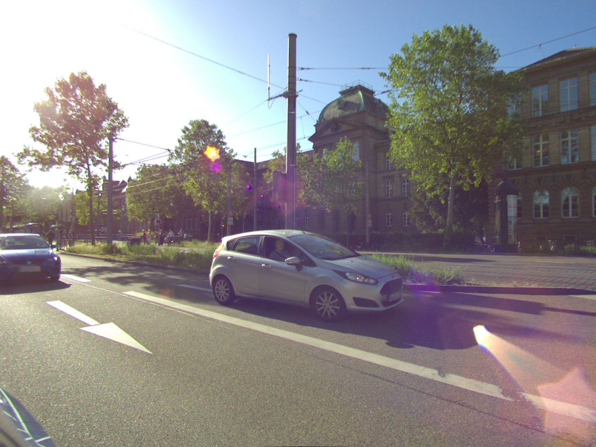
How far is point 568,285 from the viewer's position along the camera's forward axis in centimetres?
855

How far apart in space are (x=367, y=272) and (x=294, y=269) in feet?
4.01

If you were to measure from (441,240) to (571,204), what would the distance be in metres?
12.9

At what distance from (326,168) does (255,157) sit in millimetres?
14248

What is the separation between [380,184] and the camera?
206 feet

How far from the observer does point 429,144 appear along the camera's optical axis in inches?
1125

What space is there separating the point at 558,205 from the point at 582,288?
30120 millimetres

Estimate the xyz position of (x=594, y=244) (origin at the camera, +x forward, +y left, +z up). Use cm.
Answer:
(2779, -2264, -160)

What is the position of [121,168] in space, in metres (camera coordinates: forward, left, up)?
(23.48, 11.01, 3.35)

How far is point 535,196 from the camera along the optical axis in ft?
112

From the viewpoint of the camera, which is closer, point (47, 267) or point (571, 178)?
point (47, 267)

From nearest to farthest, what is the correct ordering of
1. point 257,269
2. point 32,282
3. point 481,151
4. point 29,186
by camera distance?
1. point 257,269
2. point 32,282
3. point 481,151
4. point 29,186

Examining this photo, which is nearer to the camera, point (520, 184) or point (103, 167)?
point (103, 167)

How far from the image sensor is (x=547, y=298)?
7.34m

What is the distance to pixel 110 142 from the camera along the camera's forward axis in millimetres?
23509

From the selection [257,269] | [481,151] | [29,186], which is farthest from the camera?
[29,186]

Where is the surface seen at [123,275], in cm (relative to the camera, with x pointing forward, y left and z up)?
(1309, 606, -177)

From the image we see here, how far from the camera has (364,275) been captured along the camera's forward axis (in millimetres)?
6017

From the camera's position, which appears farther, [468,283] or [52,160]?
[52,160]

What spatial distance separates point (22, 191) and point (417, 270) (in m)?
66.8

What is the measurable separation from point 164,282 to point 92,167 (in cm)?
1830

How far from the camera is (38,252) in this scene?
12.0 m

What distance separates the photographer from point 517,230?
25660 millimetres
